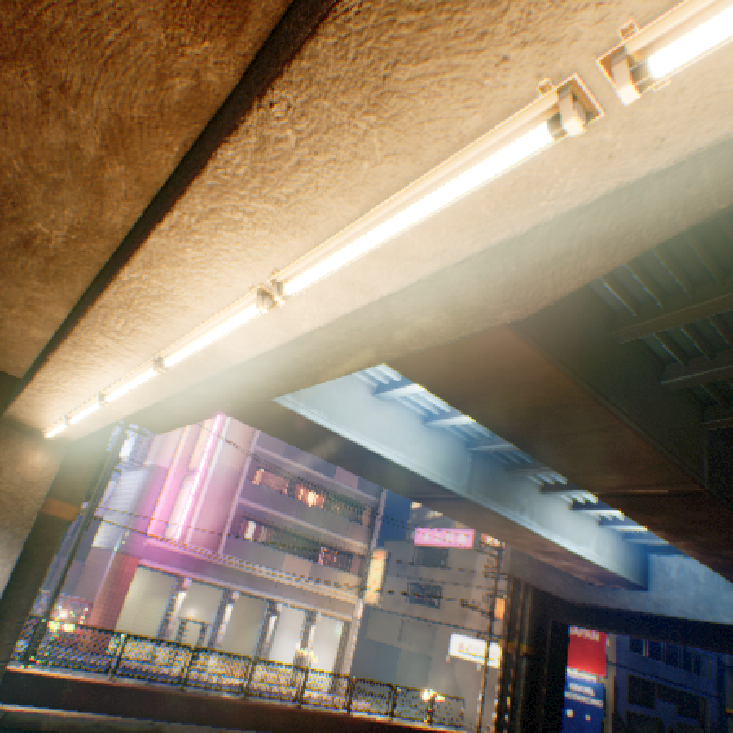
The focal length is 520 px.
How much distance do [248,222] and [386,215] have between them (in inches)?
37.3

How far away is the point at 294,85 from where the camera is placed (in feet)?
8.28

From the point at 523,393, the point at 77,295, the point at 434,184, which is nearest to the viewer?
the point at 434,184

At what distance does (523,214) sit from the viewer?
2939 mm

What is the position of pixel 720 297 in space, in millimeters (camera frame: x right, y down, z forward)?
(4628, -865, 7349)

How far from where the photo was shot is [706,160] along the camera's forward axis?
366 cm

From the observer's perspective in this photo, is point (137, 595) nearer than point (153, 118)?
No

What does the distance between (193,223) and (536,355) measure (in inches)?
190

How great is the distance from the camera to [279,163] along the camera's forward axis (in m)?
2.96

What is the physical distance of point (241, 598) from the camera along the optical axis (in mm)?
34575

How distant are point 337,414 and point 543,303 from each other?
7293mm

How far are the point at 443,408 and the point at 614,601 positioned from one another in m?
12.8

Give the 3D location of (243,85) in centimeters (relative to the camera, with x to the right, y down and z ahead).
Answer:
(-74, -165, 319)

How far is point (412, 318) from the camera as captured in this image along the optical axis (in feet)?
17.0

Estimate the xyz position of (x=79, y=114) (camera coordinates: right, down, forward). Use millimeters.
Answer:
(-2075, -1791, 3756)

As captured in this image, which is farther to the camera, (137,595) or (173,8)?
(137,595)

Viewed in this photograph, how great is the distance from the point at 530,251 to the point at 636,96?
214cm

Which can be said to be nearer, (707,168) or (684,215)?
(707,168)

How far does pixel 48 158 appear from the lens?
422cm

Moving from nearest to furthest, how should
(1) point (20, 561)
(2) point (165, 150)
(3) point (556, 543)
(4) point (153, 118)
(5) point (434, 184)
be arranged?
(5) point (434, 184), (4) point (153, 118), (2) point (165, 150), (1) point (20, 561), (3) point (556, 543)

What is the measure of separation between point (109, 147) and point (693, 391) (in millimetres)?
10141

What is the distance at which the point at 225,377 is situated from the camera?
7579 mm

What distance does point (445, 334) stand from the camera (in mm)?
5327
